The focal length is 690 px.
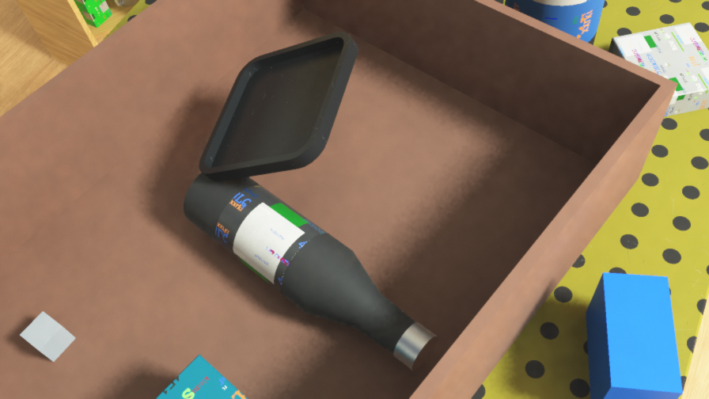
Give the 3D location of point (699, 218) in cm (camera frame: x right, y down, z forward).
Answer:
(28.5, 1.6, 56.6)

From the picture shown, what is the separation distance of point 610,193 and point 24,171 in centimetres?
47.6

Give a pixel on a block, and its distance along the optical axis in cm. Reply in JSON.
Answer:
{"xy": [632, 339], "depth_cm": 44.7}

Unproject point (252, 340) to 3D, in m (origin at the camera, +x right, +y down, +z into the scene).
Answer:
(-0.081, 0.112, 0.543)

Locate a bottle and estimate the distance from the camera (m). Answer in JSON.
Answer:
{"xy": [302, 263], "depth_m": 0.511}

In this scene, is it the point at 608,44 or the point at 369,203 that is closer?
the point at 369,203

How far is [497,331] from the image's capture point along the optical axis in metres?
0.445

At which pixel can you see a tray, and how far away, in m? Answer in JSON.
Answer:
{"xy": [280, 109], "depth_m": 0.550}

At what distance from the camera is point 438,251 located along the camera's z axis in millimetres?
571

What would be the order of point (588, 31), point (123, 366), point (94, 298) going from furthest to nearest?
point (588, 31), point (94, 298), point (123, 366)

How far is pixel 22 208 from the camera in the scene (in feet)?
1.959

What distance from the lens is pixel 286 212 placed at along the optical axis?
54.1cm

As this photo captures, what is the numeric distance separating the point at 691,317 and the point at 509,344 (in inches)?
5.54

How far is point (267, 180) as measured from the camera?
629mm

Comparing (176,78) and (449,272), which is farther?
(176,78)

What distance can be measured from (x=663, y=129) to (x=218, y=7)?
0.428 meters

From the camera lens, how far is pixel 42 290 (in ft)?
1.930

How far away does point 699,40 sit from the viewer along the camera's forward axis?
2.086ft

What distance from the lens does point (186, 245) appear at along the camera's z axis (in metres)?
0.599

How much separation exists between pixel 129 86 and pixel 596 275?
43.5 centimetres
